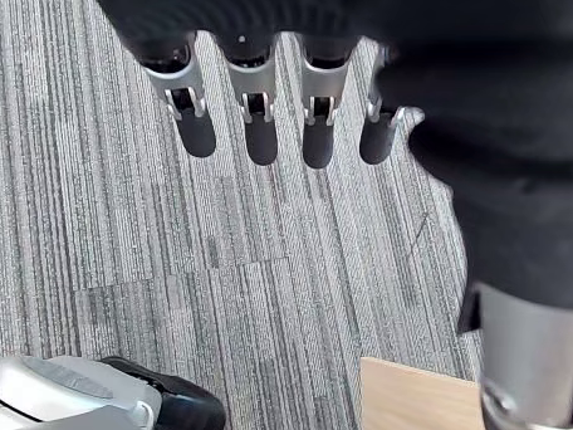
closest between the spot at pixel (327, 309) and the spot at pixel (441, 200) ... the spot at pixel (327, 309)
point-to-point distance the spot at pixel (230, 249)–the spot at pixel (441, 200) ... 42.5 cm
real distance the spot at pixel (327, 309) to the spot at pixel (284, 400) ... 15.2 cm
viewer distance to the spot at pixel (284, 400) ... 57.2 cm
the spot at pixel (230, 249) distance from lens ... 59.9 cm
the spot at pixel (223, 204) vs the spot at pixel (229, 22) closest ... the spot at pixel (229, 22)
